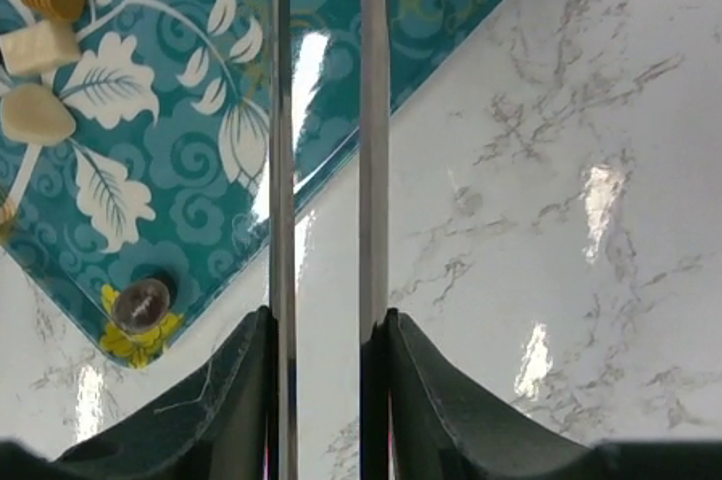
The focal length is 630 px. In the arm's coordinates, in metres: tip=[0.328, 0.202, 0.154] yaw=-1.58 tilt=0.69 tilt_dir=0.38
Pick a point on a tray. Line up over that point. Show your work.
Tray: at (152, 190)
Spot straight below the gripper: (428, 215)
Offset right in the image ≈ -0.138 m
Offset up in the image ≈ 0.006 m
Image right, in the arm's axes = (cos(yaw), sin(yaw)) = (cos(-1.58), sin(-1.58)) = (-0.009, -1.000)
Image up, in the arm's axes = (-sin(yaw), cos(yaw)) = (1.000, -0.009)
Move = offset right · image right + offset up · image up = -0.138 · (-0.009, -1.000) + 0.006 · (1.000, -0.009) = (0.007, 0.138) m
New position = tip + move = (0.328, 0.202) + (0.007, 0.138) = (0.335, 0.340) m
Length of the move = √(0.007² + 0.138²) = 0.138 m
Lined up already (within 0.02 m)? 0.138 ≥ 0.02, so no
